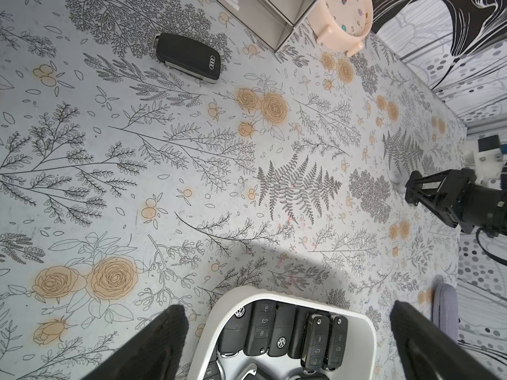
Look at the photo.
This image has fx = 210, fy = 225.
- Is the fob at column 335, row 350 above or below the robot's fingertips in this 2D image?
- Below.
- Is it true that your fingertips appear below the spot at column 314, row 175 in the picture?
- Yes.
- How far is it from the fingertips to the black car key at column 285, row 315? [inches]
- 8.6 inches.
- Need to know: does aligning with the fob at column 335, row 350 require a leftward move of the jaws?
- No.
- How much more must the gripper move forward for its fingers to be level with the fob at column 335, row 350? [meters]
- 0.114 meters.
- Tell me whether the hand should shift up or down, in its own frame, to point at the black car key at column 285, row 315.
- Down.
